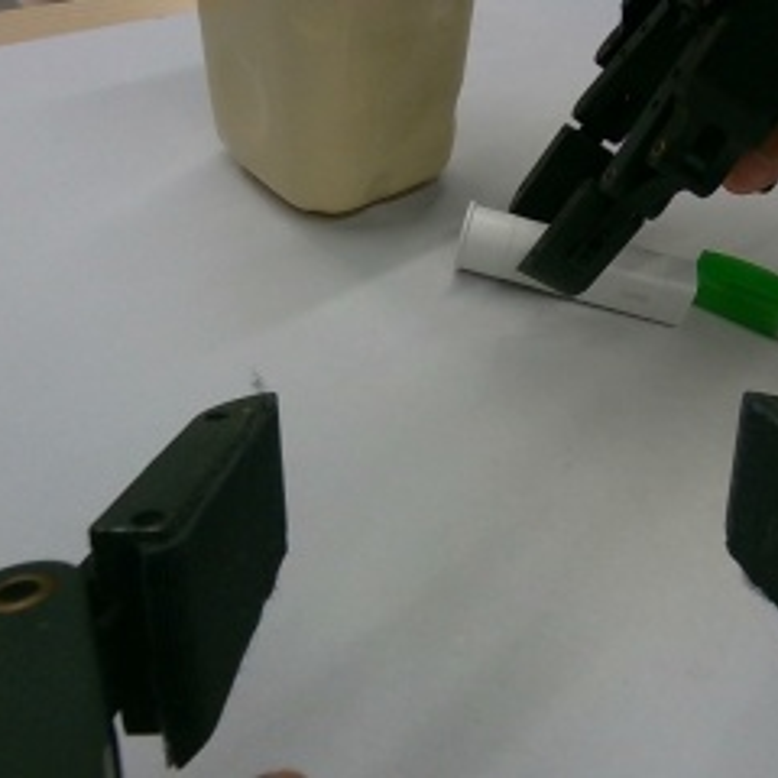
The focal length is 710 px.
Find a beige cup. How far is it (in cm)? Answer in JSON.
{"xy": [332, 72], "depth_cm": 23.7}
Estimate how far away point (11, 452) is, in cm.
19.8
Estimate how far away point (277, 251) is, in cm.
27.4
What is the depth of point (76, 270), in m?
0.252
